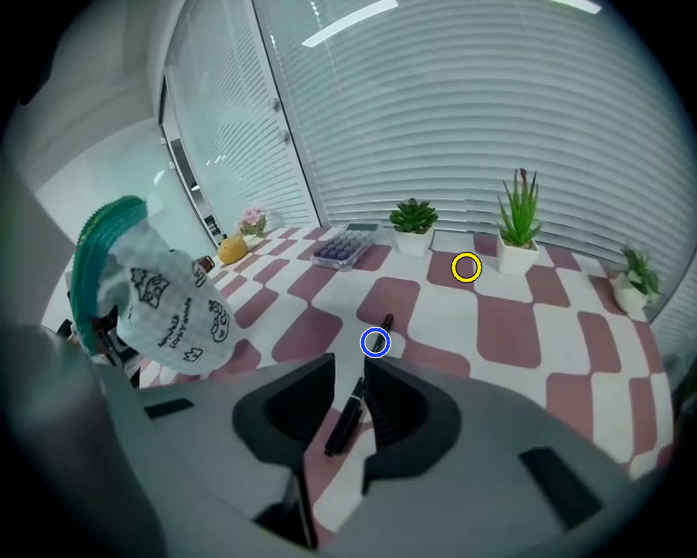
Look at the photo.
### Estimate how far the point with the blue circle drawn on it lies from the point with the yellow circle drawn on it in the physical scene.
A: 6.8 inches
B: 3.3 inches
A

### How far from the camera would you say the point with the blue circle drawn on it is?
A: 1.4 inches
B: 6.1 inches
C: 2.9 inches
B

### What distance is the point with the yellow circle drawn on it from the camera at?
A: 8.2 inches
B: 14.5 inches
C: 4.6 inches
A

